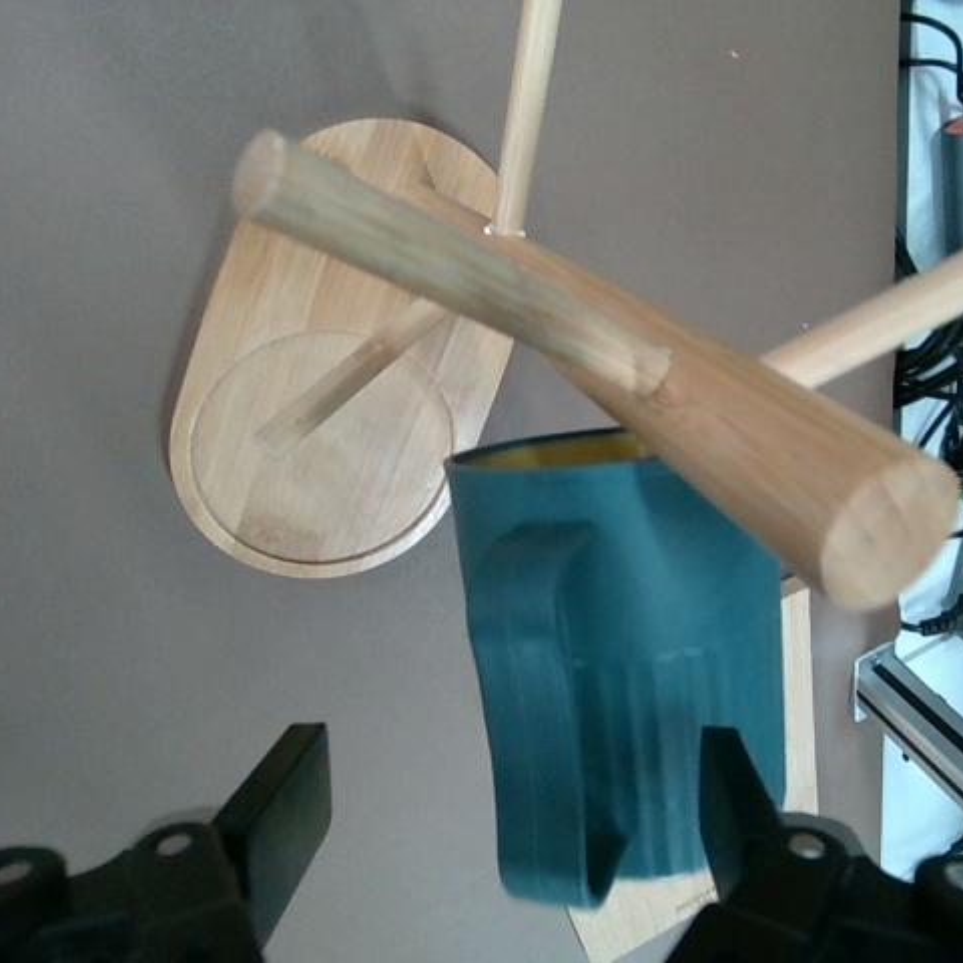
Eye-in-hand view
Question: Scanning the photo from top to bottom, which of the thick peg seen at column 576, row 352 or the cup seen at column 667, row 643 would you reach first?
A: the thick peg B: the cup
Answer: A: the thick peg

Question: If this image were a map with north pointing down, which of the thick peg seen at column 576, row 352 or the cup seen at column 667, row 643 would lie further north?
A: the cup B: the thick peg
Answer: A: the cup

